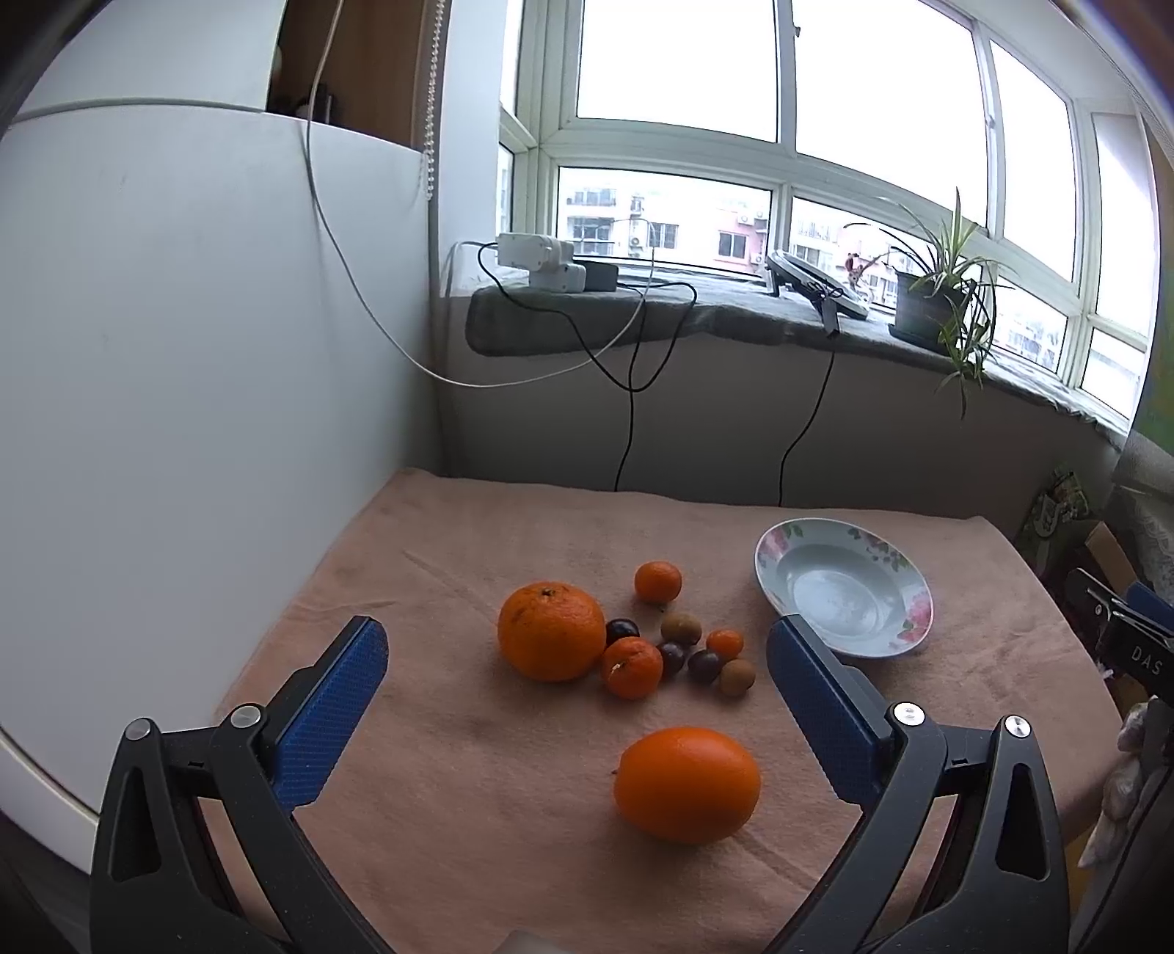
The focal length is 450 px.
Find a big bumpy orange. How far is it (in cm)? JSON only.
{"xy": [551, 630], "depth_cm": 27.0}
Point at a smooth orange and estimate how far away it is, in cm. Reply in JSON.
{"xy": [687, 784], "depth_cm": 17.2}
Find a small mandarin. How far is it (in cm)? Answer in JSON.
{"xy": [632, 666], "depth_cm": 26.7}
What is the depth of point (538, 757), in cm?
23.4
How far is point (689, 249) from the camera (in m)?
1.189
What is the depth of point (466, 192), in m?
0.565
